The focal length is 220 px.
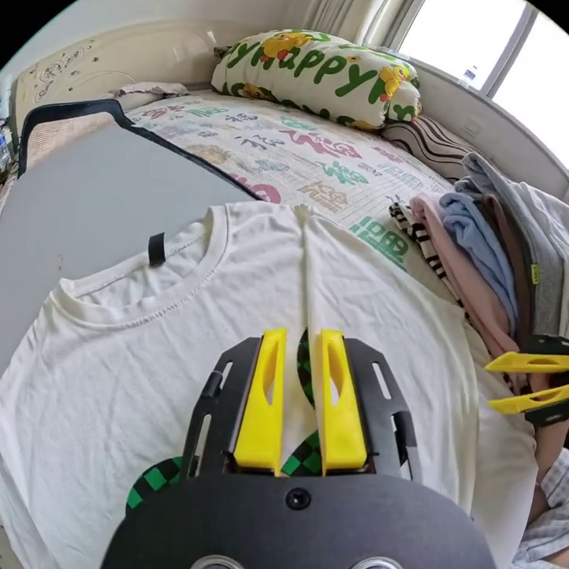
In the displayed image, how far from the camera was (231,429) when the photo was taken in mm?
62

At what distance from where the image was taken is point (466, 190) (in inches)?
12.77

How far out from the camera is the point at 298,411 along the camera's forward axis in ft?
0.510

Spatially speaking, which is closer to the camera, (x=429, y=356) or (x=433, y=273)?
(x=429, y=356)

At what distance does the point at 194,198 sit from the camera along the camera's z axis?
0.311 meters

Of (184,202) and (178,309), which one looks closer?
(178,309)

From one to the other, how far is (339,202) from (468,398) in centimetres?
36.7

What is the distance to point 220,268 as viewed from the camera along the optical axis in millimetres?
229

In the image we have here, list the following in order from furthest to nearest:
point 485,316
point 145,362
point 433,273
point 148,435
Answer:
point 433,273
point 485,316
point 145,362
point 148,435

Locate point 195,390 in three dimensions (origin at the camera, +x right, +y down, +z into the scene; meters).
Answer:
(-0.072, 0.080, 0.154)

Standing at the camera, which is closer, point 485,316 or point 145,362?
point 145,362

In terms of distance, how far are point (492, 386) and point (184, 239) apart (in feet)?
1.491

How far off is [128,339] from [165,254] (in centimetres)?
10.4

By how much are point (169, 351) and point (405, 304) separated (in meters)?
0.263

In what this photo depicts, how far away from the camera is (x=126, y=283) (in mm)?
204

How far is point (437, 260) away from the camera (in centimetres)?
33.6

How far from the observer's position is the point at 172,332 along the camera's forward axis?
0.179 metres

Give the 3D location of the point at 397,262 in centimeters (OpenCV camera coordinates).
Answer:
(17.5, -3.9, 31.9)

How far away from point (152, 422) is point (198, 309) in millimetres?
105

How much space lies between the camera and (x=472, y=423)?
0.149 m

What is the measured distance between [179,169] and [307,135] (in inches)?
17.74

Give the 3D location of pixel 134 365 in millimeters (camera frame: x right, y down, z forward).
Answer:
(-129, 62, 156)

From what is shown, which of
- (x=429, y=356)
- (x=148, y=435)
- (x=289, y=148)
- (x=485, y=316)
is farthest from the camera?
(x=289, y=148)
